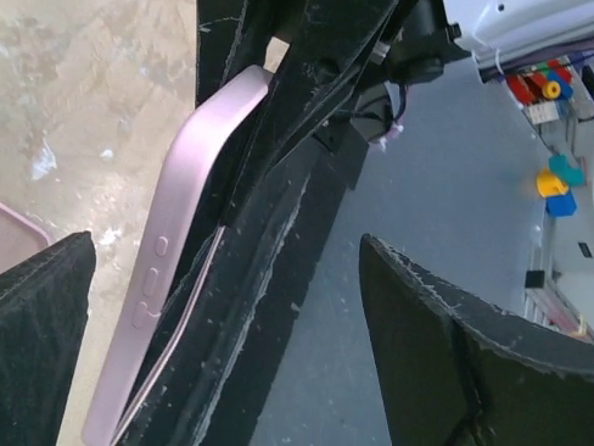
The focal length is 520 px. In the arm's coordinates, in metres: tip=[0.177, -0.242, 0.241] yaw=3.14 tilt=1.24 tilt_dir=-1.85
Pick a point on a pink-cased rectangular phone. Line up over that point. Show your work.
Pink-cased rectangular phone: pixel (214, 120)
Going straight down, the gripper lands at: (200, 248)
Error right in the image: about -0.014 m (measured in the arm's xy plane; from this camera angle, the point appears right of the landing spot)
Error up in the image: about 0.030 m
Image right, in the arm's axes = (cos(yaw), sin(yaw)) = (cos(3.14), sin(3.14)) = (-1.000, 0.002)
Image up, in the arm's axes = (-sin(yaw), cos(yaw)) = (-0.002, -1.000)
Move = error right * image right + error up * image up = -0.014 * (-1.000, 0.002) + 0.030 * (-0.002, -1.000) = (0.014, -0.030) m
New position = tip + move = (0.177, -0.242) + (0.014, -0.030) = (0.191, -0.272) m
Length of the move = sqrt(0.014^2 + (-0.030)^2) = 0.033 m
Lined up to begin with (within 0.02 m)? 0.033 >= 0.02, so no
